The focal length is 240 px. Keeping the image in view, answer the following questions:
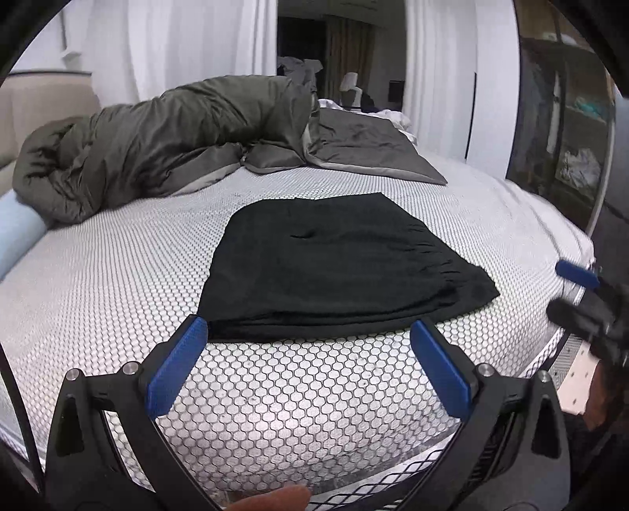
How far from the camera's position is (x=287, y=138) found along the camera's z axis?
0.87m

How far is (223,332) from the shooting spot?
26.7 centimetres

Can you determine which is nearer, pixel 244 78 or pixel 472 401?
pixel 472 401

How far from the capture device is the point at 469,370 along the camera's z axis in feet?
0.22

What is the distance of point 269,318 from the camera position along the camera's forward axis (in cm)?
28.2

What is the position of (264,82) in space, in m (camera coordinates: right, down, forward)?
(-0.205, -0.788, 0.865)

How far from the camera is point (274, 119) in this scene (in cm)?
87.9

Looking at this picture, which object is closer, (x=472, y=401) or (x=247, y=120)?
(x=472, y=401)

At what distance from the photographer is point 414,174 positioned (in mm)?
815

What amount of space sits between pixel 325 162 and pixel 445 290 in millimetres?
701

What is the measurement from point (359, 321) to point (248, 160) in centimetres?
77.7

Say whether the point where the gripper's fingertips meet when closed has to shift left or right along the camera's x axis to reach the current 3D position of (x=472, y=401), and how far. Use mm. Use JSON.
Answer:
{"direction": "right", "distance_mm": 53}

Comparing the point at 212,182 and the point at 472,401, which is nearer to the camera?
the point at 472,401

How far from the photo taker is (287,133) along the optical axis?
34.32 inches

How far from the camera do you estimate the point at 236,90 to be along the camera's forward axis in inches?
31.86

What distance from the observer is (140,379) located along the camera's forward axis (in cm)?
5.9

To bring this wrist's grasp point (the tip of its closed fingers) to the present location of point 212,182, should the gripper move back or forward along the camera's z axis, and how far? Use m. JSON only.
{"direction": "forward", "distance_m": 0.588}

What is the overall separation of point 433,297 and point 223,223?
17.72 inches

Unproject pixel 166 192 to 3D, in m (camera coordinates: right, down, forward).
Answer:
(-0.442, -0.203, 0.631)

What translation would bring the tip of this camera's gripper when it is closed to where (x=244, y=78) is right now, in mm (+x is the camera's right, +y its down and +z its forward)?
(-296, -843, 711)

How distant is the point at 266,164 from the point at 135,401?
2.804 ft

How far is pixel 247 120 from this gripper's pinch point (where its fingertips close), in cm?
96.8

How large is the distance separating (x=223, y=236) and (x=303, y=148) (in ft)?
1.96

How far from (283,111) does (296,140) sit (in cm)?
15.7

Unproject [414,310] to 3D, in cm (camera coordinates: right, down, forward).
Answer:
(14.4, 7.3, 30.8)
